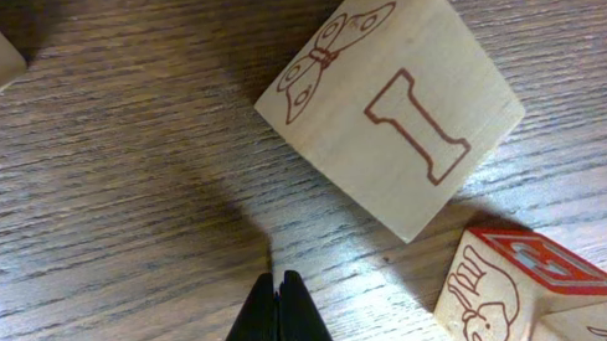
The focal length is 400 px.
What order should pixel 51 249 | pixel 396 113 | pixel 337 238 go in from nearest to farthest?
pixel 396 113 < pixel 51 249 < pixel 337 238

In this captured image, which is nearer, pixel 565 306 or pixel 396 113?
pixel 396 113

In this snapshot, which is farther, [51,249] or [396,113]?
[51,249]

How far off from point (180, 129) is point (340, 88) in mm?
39

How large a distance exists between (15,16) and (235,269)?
69 mm

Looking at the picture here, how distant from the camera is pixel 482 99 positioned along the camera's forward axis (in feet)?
0.214

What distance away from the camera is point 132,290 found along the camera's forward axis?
0.091 metres

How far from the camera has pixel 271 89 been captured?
0.260ft

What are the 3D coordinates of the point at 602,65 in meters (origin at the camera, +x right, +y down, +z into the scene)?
(0.082, -0.029, 0.113)

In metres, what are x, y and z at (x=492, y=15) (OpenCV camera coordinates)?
(0.045, -0.037, 0.096)

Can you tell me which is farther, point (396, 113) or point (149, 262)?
point (149, 262)

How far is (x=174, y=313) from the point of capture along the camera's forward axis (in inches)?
3.82

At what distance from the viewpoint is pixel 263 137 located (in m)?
0.088

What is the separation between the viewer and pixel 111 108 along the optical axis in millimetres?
76

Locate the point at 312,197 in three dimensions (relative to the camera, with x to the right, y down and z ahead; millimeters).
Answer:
(2, 6, 98)

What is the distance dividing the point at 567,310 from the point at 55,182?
11.3 cm

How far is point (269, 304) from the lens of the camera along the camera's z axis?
7.7 centimetres

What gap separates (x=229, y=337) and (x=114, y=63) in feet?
0.174

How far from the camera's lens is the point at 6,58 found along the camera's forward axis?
6.1 cm

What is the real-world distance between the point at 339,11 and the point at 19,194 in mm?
72

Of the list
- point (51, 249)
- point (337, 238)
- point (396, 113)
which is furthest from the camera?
point (337, 238)

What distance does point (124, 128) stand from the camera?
0.078 metres

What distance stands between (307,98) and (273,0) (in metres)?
0.027
